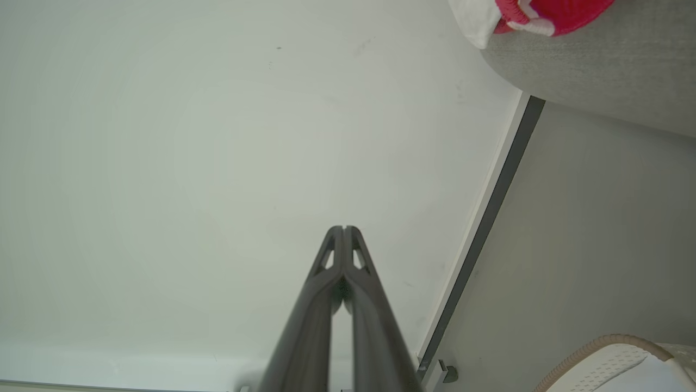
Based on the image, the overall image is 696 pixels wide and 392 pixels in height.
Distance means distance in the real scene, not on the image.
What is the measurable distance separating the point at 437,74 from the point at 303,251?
540 mm

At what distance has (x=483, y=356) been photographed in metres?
0.764

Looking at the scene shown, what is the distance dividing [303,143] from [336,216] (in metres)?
0.203

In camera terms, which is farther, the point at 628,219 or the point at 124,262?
the point at 124,262

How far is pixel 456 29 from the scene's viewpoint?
0.507m

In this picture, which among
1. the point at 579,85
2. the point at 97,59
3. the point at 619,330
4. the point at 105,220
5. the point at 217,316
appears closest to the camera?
the point at 579,85

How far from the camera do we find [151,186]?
635 mm

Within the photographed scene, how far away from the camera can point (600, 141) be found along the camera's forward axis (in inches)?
18.37

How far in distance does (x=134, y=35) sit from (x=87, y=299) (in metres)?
0.786

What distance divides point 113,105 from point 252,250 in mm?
446

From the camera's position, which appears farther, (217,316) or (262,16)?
(217,316)

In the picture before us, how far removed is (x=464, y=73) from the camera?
0.547m

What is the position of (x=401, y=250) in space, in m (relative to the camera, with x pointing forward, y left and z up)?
(0.756, -0.156, -0.092)

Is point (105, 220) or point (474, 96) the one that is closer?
point (474, 96)

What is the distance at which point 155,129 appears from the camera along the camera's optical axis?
1.875ft

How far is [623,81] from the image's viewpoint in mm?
169

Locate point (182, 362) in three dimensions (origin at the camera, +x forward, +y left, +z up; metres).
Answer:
(0.953, 0.602, -0.529)

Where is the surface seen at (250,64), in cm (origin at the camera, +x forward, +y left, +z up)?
(52.1, 19.1, 30.6)

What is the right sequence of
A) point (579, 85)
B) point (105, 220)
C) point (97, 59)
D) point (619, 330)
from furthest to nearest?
point (105, 220) → point (97, 59) → point (619, 330) → point (579, 85)

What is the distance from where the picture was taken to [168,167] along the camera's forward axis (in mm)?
615

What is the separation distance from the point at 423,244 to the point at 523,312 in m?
0.287

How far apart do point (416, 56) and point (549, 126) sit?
34.3 cm

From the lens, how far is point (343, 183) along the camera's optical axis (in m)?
0.651
